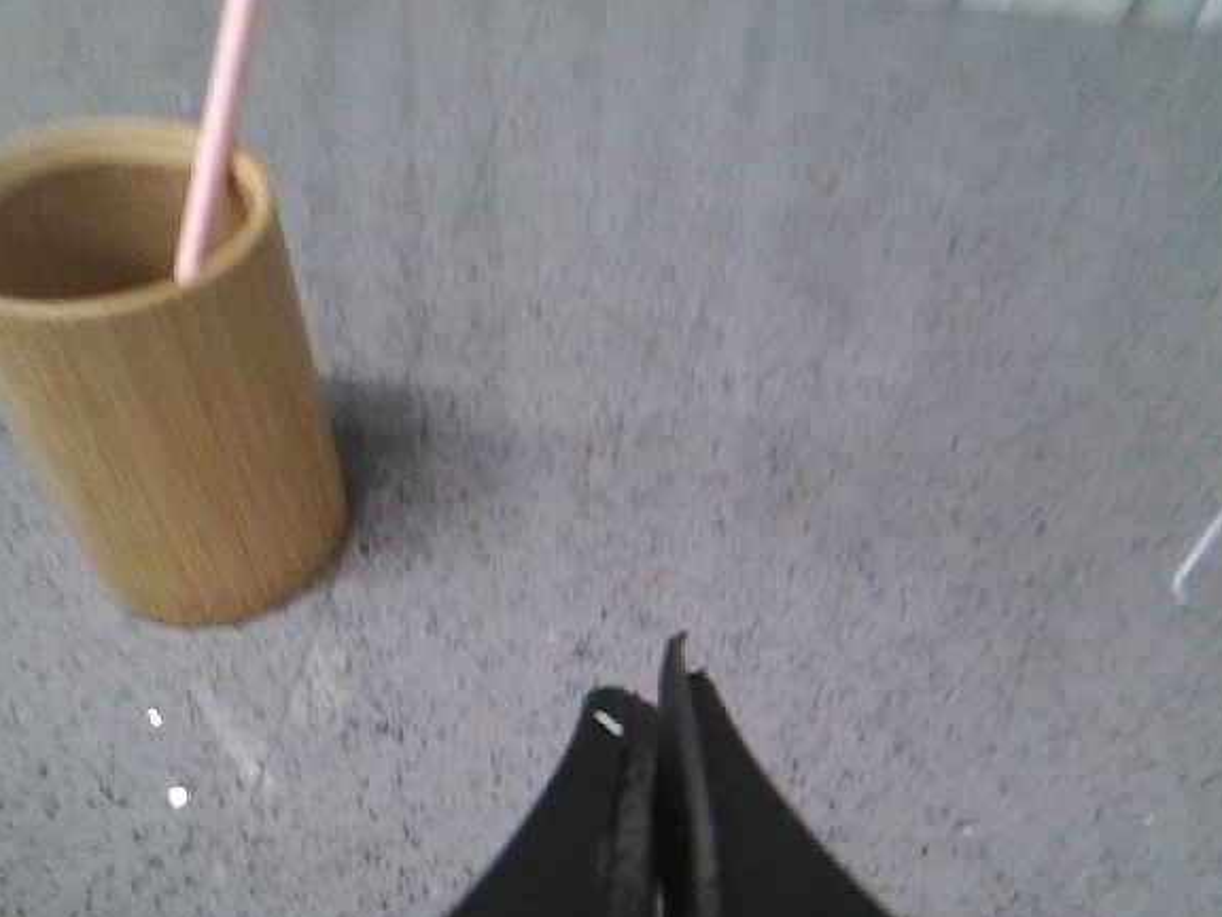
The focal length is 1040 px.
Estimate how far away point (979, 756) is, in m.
0.32
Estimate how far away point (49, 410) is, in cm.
25.2
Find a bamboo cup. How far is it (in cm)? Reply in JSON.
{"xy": [162, 402], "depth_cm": 25.5}
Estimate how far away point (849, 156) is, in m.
0.52
